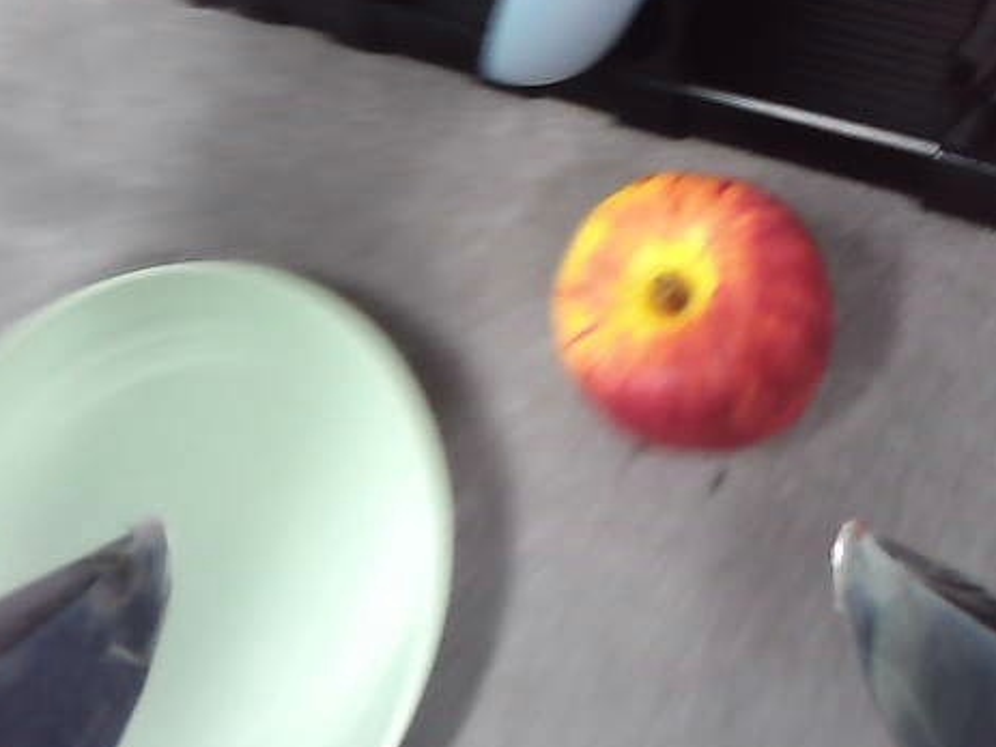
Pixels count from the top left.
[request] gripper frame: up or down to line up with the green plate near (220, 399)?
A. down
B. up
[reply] A.
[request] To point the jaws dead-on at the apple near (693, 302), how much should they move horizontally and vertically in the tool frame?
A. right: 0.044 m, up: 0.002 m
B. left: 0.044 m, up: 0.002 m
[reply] A.
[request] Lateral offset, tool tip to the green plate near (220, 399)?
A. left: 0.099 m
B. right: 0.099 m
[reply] A.
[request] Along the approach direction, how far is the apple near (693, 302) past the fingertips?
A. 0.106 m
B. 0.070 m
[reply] A.
